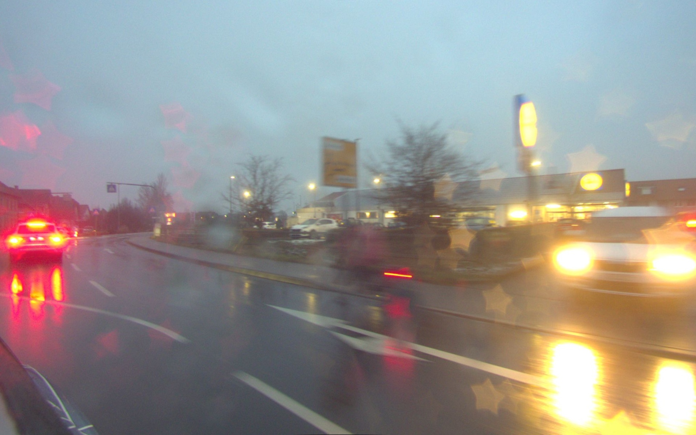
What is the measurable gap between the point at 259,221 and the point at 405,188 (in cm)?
1633

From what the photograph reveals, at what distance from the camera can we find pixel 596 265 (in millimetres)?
6194

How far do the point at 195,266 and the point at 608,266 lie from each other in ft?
43.7

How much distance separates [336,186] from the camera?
11294 mm

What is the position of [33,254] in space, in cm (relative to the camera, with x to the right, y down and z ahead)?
(-1292, 156, 1510)

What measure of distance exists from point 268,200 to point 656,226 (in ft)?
88.7

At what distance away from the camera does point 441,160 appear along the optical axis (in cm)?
1571

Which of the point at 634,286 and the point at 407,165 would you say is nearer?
the point at 634,286

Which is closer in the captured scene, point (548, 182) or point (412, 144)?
point (548, 182)

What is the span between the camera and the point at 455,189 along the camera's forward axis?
17.1 metres

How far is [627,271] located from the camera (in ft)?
19.1

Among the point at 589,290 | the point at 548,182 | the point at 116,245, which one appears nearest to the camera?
the point at 589,290

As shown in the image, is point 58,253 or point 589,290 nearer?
point 589,290

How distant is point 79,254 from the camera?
39664 mm

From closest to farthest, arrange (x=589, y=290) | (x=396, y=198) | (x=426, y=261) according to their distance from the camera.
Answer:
(x=589, y=290) → (x=426, y=261) → (x=396, y=198)

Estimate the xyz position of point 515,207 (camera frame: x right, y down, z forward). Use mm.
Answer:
(20952, -1008, 43799)

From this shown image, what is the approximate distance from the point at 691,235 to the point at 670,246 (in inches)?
12.9

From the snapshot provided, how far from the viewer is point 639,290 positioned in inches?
226

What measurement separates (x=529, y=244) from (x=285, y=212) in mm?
22759

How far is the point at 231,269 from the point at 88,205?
42729 mm

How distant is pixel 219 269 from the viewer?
13.0 metres

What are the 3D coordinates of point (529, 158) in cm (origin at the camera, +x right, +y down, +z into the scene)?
(784, -234, 1517)

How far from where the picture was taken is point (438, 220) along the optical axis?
54.1 feet
